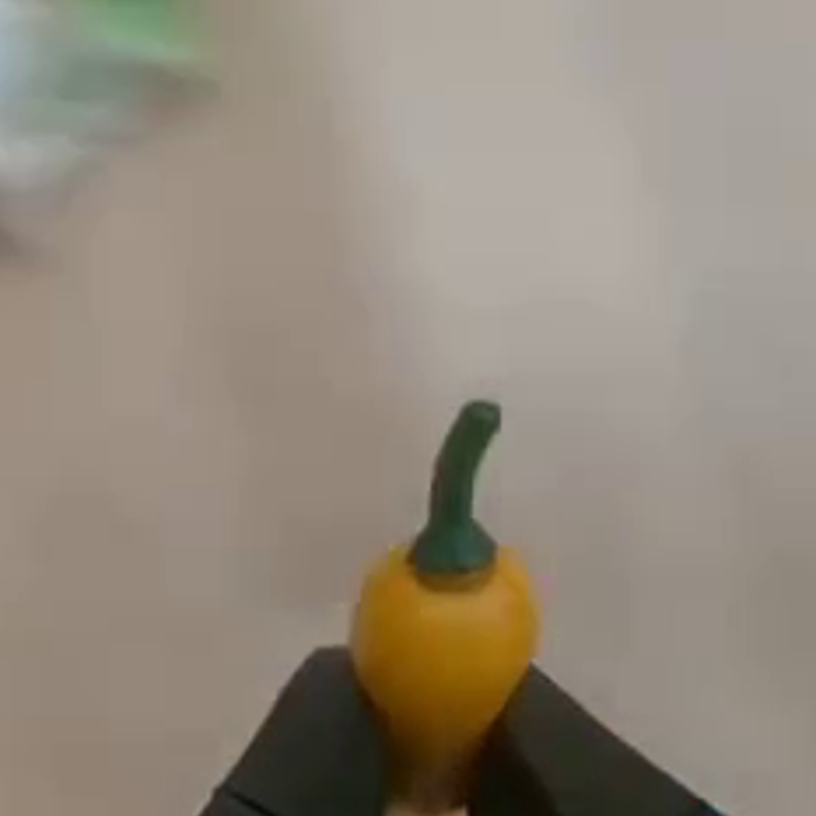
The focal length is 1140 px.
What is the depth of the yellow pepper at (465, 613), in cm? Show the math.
Physical span ≈ 1.4 cm
Edges: (376, 569), (533, 647)
Span in the image = √((533 - 376)² + (647 - 569)²) = 175 px
Distance = focal length × physical span / span in the image = 1140 × 1.4 / 175 = 9.1 cm
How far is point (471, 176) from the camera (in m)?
0.23
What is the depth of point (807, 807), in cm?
22.6
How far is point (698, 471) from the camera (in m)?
0.23
